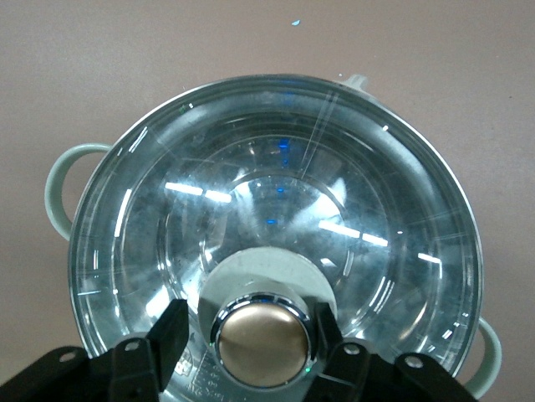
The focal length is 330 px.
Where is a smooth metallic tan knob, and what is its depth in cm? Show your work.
Location: (262, 341)
Opposite edges: (217, 345), (308, 345)
Apparent size = 308 − 217 = 91 px
Actual size ≈ 3.7 cm
Distance from the camera = focal length × actual size ÷ apparent size = 330 × 3.7 ÷ 91 = 13.4 cm
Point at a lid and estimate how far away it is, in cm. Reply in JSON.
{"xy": [296, 165], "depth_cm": 26.1}
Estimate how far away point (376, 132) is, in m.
0.185
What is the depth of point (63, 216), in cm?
20.8
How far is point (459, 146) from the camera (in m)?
0.298
